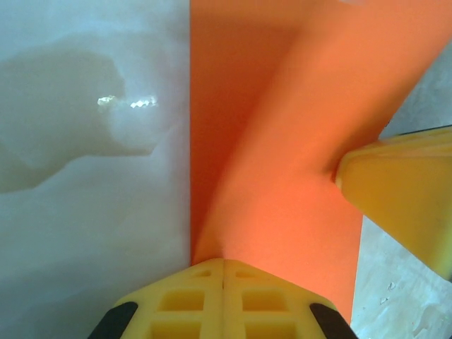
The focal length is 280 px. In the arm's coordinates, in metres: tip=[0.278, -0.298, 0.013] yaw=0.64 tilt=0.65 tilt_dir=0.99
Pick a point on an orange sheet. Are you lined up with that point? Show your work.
Orange sheet: pixel (273, 213)
Going straight down, the gripper lands at: (222, 272)
Error right in the picture ≈ 0.020 m
Error up in the picture ≈ 0.017 m
Picture right, in the arm's axes = (cos(yaw), sin(yaw)) = (cos(0.64), sin(0.64)) = (0.802, 0.597)
Picture up, in the arm's axes = (-sin(yaw), cos(yaw)) = (-0.597, 0.802)
Move = error right × picture right + error up × picture up = 0.020 × (0.802, 0.597) + 0.017 × (-0.597, 0.802) = (0.006, 0.026) m
Goal = tip + move = (0.278, -0.298) + (0.006, 0.026) = (0.284, -0.272) m
Length of the move = √(0.006² + 0.026²) = 0.027 m
Lined up (within 0.02 m)? 0.027 ≥ 0.02, so no
